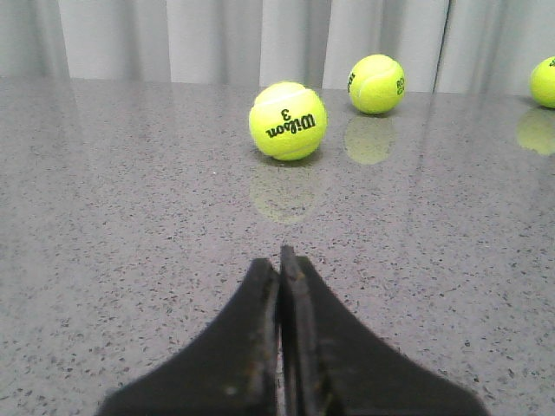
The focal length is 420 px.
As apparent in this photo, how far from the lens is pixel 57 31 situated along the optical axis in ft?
2.02

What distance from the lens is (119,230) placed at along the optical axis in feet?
0.90

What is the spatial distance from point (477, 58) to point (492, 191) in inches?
13.90

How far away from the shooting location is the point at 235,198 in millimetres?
314

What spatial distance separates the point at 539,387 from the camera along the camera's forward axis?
0.563 feet

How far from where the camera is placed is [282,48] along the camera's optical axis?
604mm

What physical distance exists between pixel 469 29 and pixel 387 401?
2.058 ft

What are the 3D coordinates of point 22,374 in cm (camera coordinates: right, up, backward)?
(-10.5, -7.6, -17.5)

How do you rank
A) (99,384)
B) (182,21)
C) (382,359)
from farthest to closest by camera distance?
(182,21) → (99,384) → (382,359)

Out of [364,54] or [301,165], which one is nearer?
[301,165]

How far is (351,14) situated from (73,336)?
52.5cm

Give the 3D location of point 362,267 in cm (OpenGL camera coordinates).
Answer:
(4.8, -4.5, -24.2)

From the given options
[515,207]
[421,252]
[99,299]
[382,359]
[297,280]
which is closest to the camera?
[382,359]

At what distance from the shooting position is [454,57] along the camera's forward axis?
1.969 feet

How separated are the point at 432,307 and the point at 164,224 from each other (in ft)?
0.56

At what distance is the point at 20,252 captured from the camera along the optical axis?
25.2 cm

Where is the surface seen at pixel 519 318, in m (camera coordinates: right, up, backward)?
(0.116, -0.063, -0.207)

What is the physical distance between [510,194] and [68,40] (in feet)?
1.94

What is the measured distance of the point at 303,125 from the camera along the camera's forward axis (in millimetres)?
343

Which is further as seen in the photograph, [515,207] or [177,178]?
[177,178]

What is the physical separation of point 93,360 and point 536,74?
1.909 ft

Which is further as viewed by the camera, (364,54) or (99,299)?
(364,54)

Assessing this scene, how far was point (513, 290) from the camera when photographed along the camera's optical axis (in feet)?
0.74
